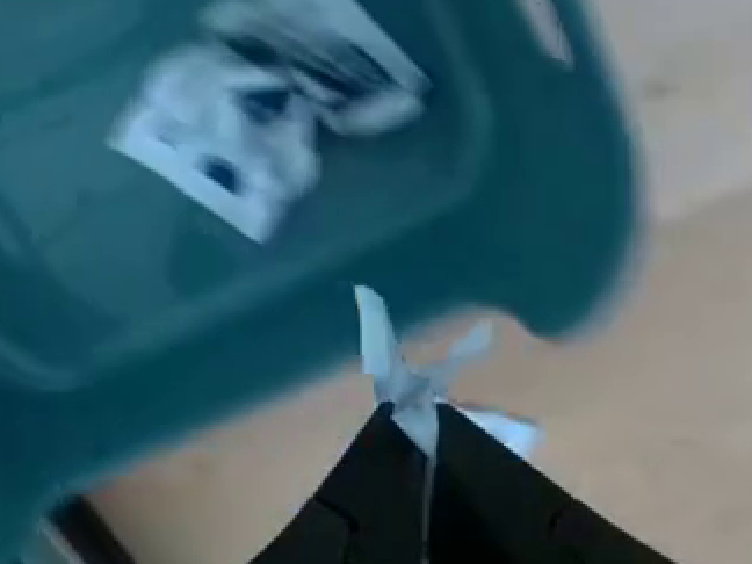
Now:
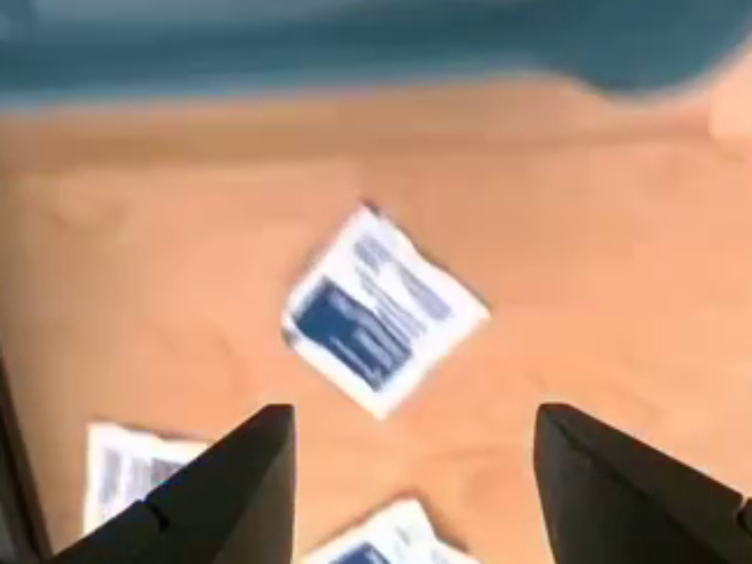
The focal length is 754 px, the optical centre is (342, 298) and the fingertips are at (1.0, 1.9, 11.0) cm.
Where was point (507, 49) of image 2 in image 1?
[447, 285]
